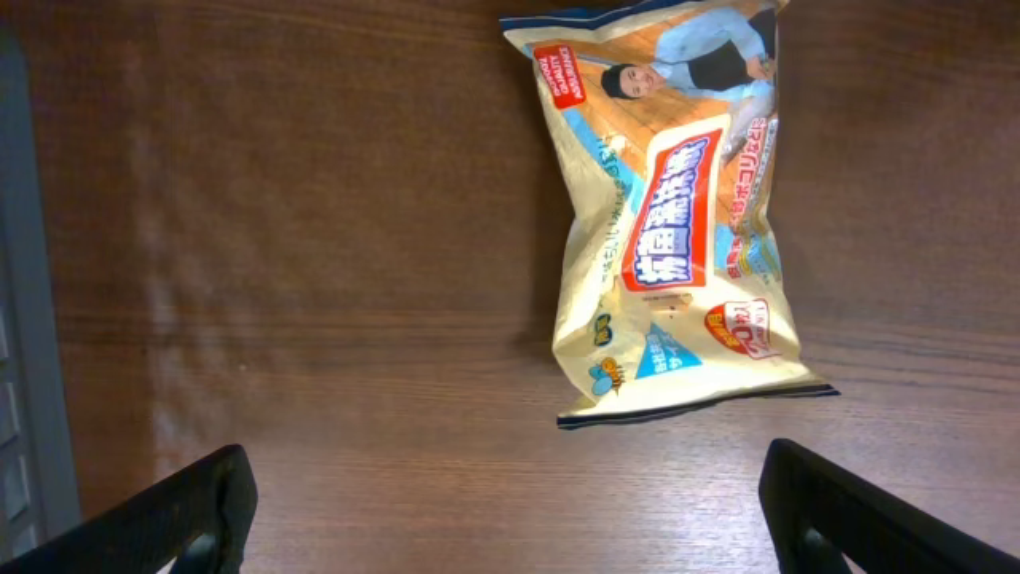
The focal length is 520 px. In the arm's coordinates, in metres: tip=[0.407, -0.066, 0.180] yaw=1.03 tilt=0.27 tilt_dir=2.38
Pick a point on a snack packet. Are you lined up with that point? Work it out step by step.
Snack packet: pixel (674, 340)
Where the gripper would land: (490, 283)
Error right in the picture: about 0.091 m
Error up in the picture: about -0.021 m
Picture right, in the arm's axes = (cos(yaw), sin(yaw)) = (cos(1.03), sin(1.03)) = (0.515, 0.857)
Picture up, in the arm's axes = (-sin(yaw), cos(yaw)) = (-0.857, 0.515)
Move = error right * picture right + error up * picture up = 0.091 * (0.515, 0.857) + (-0.021) * (-0.857, 0.515) = (0.065, 0.067) m
New position = tip + move = (0.407, -0.066) + (0.065, 0.067) = (0.472, 0.001) m
Length of the move = sqrt(0.065^2 + 0.067^2) = 0.093 m
Lined up (within 0.02 m)? 0.093 >= 0.02, so no
